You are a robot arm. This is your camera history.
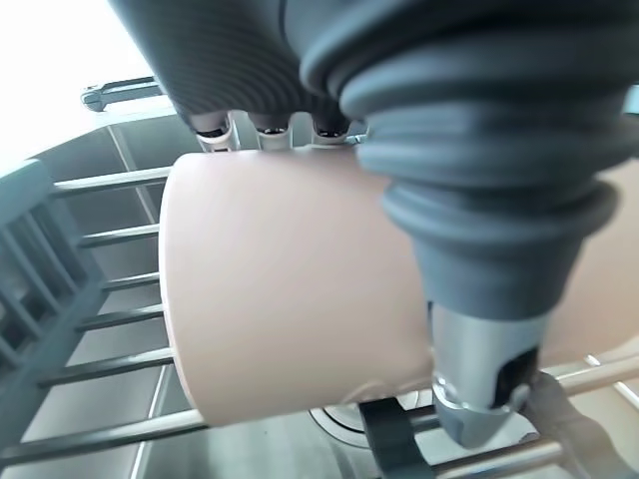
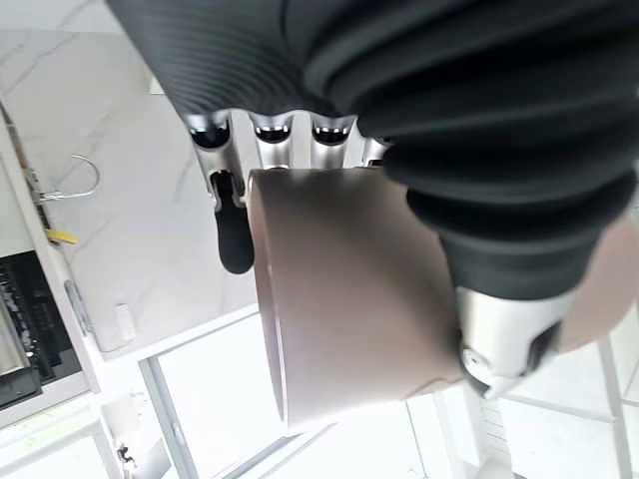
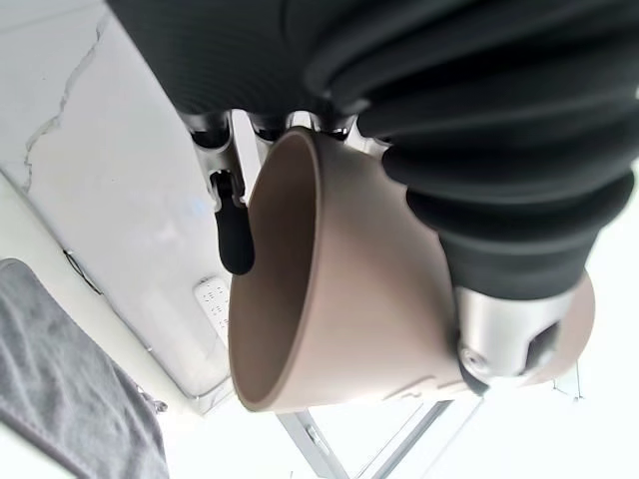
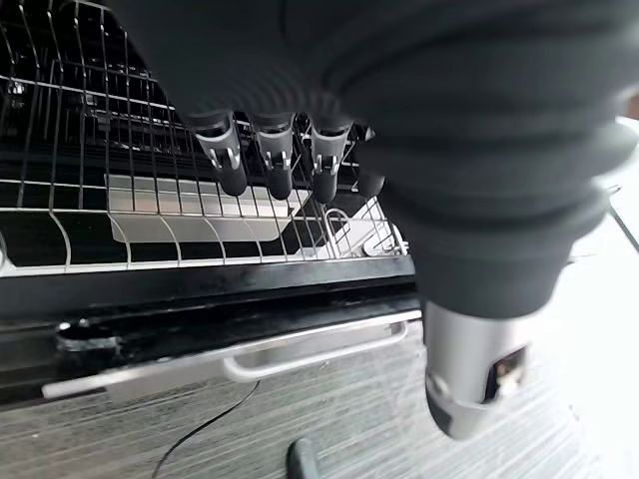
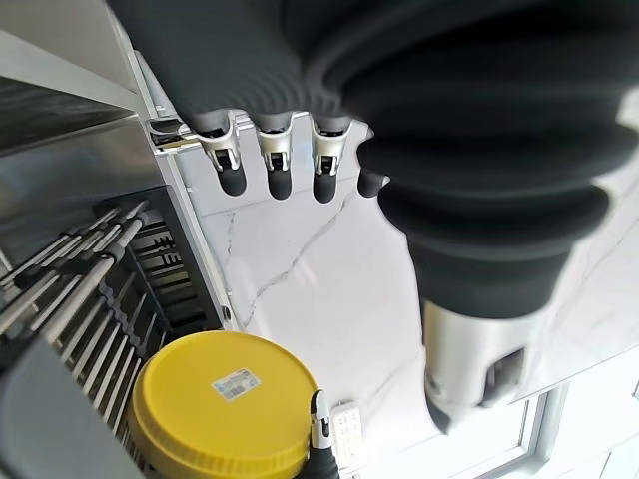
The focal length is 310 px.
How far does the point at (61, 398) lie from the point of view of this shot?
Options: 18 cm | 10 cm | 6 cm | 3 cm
10 cm
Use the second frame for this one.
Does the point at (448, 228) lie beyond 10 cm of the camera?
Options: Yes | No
No
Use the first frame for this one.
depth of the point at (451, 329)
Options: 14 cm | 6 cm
6 cm
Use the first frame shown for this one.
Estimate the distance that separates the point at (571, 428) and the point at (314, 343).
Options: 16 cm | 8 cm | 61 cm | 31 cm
8 cm
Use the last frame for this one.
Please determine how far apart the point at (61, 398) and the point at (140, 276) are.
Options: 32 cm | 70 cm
32 cm
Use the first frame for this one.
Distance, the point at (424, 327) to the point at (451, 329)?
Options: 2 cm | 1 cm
2 cm
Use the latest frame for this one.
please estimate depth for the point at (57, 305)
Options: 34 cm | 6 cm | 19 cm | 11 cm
19 cm
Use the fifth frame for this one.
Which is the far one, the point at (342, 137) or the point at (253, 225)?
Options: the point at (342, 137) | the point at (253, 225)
the point at (253, 225)
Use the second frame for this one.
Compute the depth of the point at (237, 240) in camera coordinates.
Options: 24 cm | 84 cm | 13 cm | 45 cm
13 cm
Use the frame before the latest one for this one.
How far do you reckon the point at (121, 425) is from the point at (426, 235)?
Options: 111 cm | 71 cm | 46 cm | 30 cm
71 cm
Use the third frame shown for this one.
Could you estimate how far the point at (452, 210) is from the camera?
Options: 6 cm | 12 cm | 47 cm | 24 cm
6 cm
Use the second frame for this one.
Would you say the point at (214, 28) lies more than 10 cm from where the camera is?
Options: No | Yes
No
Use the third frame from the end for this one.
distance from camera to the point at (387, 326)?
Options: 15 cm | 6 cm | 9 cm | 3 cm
9 cm
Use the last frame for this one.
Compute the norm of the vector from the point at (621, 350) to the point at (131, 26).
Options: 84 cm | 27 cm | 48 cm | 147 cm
147 cm
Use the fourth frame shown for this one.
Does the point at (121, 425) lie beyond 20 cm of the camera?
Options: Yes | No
Yes
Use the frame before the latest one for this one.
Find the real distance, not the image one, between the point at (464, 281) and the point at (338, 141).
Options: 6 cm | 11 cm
11 cm
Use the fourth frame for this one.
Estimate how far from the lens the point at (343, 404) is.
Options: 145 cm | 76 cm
76 cm
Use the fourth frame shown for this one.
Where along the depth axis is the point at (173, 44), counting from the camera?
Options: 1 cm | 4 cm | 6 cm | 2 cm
6 cm
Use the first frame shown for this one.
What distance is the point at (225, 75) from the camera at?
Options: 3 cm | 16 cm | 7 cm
7 cm
